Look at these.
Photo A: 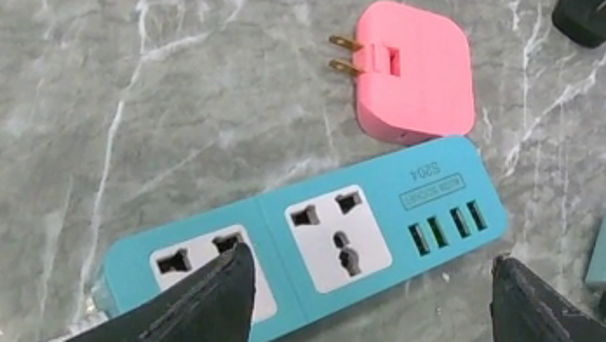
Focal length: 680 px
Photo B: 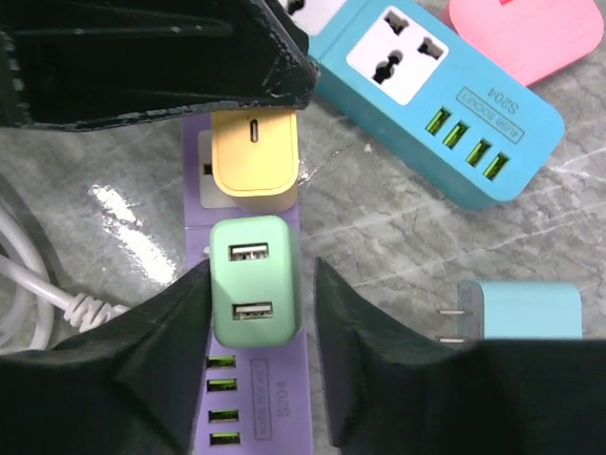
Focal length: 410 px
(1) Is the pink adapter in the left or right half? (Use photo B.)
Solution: right
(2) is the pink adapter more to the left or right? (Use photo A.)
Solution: right
